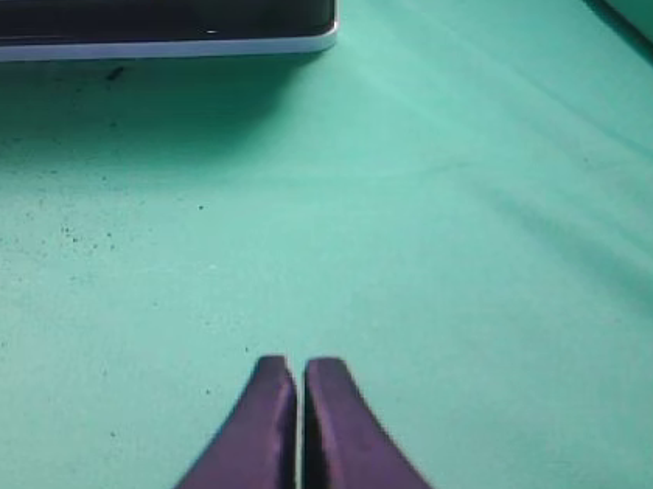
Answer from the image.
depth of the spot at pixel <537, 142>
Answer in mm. 409 millimetres
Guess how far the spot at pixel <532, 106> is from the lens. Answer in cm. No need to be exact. 44 centimetres
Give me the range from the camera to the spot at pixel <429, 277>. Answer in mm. 334 millimetres
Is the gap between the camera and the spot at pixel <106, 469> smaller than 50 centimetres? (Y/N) Y
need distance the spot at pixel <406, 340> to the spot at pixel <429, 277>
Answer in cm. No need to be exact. 4 centimetres
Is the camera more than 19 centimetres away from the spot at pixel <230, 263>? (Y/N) Y
